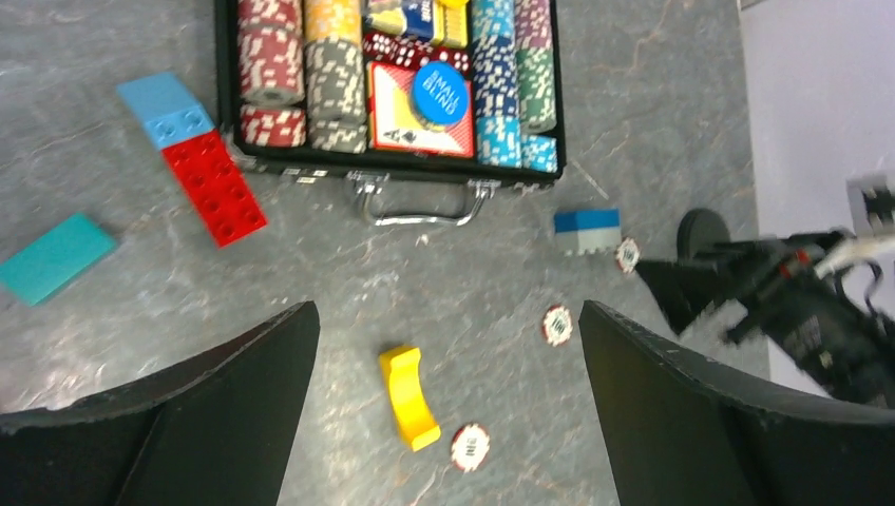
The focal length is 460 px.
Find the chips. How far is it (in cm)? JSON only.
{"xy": [470, 447], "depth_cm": 40.7}
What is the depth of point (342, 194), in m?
0.36
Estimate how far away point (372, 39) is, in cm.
34.8
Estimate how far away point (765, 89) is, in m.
0.71
